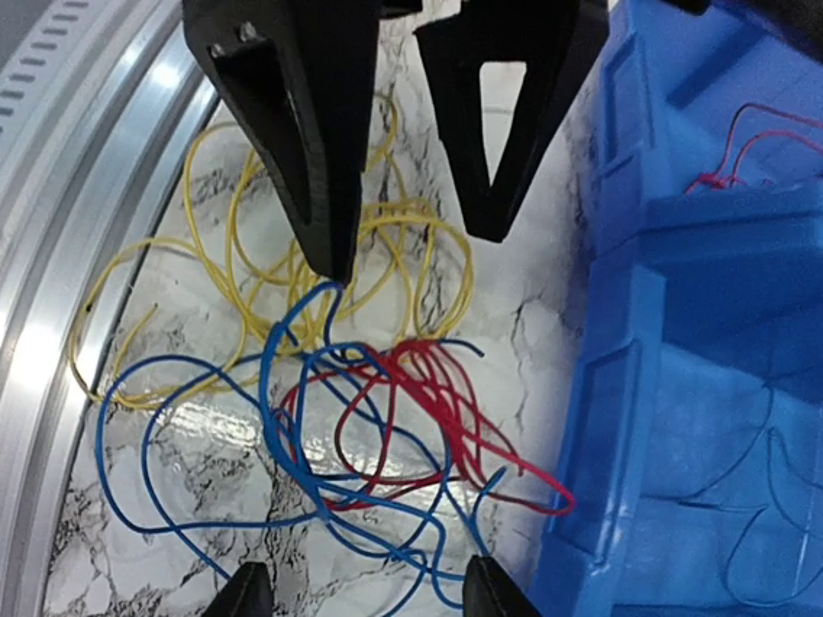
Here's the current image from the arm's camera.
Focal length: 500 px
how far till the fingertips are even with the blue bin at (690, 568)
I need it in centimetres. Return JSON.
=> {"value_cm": 5.9}
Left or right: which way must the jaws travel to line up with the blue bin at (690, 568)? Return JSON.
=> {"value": "right"}
